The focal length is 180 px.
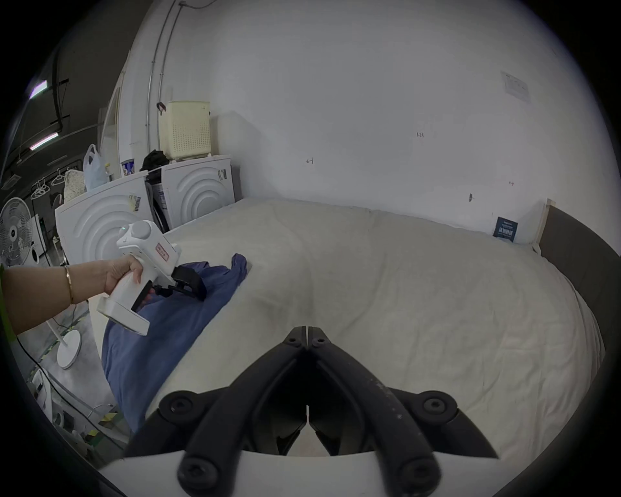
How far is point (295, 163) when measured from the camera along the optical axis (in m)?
1.12

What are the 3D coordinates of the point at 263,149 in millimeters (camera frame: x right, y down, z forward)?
(-338, -717, 1169)

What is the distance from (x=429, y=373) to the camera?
0.21 meters

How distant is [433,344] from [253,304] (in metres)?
0.36

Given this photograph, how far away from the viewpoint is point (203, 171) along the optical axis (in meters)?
1.00

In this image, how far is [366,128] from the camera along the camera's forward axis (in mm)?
845

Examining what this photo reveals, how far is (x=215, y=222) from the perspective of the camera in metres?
0.80

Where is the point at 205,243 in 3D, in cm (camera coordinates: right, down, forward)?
(-38.8, -2.1, 60.4)

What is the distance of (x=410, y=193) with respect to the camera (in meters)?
0.90

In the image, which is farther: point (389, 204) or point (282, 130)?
point (282, 130)

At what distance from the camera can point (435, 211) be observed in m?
0.87

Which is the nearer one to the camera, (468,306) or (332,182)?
(468,306)

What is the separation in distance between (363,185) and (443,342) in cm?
92.8

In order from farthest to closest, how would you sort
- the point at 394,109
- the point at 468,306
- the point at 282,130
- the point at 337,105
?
1. the point at 282,130
2. the point at 337,105
3. the point at 394,109
4. the point at 468,306

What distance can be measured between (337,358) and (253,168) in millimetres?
1448

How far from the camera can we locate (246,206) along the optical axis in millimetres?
1005

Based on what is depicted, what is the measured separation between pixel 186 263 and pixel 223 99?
1.49m

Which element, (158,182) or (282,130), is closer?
(158,182)

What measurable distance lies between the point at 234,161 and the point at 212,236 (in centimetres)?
98.2

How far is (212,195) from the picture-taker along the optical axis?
3.626ft

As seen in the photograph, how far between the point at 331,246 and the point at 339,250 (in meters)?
0.03

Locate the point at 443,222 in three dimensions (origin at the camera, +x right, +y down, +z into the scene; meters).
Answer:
(0.760, -0.153, 0.868)

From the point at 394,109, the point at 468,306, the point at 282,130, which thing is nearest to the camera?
the point at 468,306
